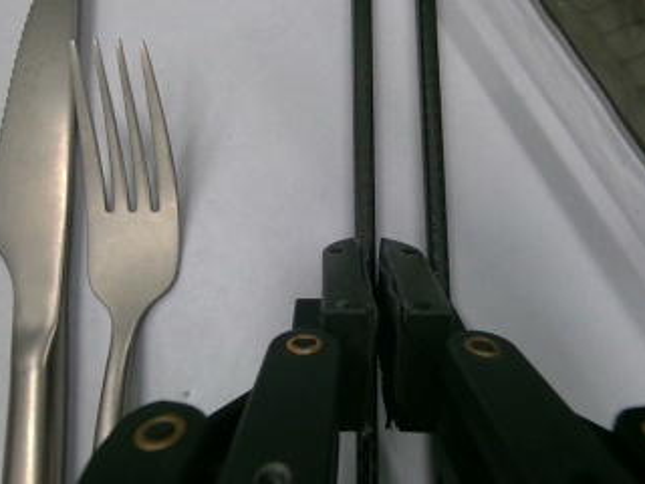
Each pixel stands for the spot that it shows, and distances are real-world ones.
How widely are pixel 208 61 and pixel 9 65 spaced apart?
57 mm

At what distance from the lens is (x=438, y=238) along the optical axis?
11.5 centimetres

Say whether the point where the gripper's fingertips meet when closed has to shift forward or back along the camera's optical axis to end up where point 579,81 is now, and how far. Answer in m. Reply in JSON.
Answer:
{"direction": "forward", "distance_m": 0.019}

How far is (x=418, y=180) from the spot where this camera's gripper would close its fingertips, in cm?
3.0

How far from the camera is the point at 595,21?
0.393 feet

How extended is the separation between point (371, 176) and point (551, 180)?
51 millimetres

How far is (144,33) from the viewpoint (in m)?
0.13

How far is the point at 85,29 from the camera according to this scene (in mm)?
130

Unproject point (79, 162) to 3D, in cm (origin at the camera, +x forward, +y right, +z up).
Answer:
(11.9, -6.6, 2.2)

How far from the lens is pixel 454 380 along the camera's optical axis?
64 mm

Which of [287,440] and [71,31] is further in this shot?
[71,31]

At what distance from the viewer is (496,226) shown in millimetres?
117

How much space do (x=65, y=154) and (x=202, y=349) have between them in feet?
0.21

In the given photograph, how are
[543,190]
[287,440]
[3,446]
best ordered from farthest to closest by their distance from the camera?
[543,190] > [3,446] > [287,440]

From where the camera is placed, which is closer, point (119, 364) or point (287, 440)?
point (287, 440)

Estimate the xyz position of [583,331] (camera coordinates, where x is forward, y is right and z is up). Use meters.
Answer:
(0.110, 0.066, -0.023)

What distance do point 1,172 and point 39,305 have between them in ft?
0.13

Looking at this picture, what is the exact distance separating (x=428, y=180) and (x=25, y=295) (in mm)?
106

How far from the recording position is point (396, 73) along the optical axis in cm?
13.0

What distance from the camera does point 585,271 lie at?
0.375 feet

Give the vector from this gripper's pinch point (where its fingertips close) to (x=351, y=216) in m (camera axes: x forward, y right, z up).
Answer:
(0.004, -0.002, 0.013)

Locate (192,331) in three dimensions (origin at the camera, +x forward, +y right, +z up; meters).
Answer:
(0.107, -0.032, -0.022)

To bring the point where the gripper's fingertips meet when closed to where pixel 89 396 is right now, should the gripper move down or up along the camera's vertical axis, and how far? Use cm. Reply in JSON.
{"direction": "down", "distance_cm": 2.9}

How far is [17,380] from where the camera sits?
100 mm

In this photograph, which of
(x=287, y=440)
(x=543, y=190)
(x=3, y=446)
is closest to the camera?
(x=287, y=440)

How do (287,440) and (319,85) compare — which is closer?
(287,440)

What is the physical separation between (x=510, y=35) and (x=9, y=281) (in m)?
0.16
